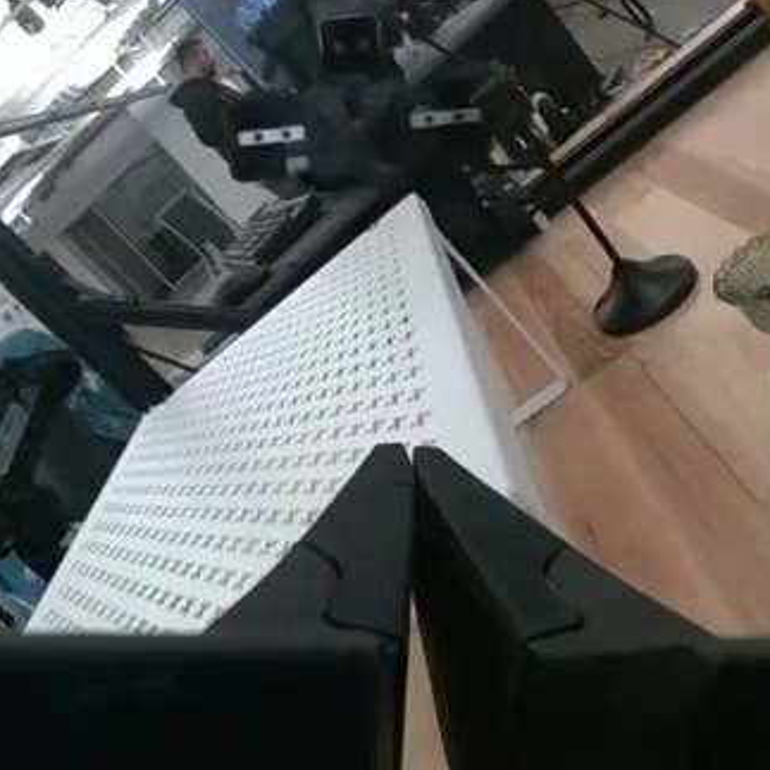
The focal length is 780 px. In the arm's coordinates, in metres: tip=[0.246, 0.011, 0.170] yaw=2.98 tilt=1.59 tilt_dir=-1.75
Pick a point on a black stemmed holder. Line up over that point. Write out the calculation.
Black stemmed holder: pixel (651, 284)
Where the gripper would land: below the image
Gap right in the image ~ 0.096 m
Gap up in the image ~ 0.371 m
Image right, in the arm's axes = (cos(yaw), sin(yaw)) = (cos(2.98), sin(2.98)) = (-0.987, 0.161)
Image up, in the arm's axes = (-sin(yaw), cos(yaw)) = (-0.161, -0.987)
Move = gap right * image right + gap up * image up = 0.096 * (-0.987, 0.161) + 0.371 * (-0.161, -0.987) = (-0.154, -0.351) m
Target = tip + move = (0.246, 0.011) + (-0.154, -0.351) = (0.092, -0.340) m
Length of the move = sqrt((-0.154)**2 + (-0.351)**2) = 0.383 m
Lined up before the move (within 0.02 m)? 0.383 >= 0.02, so no
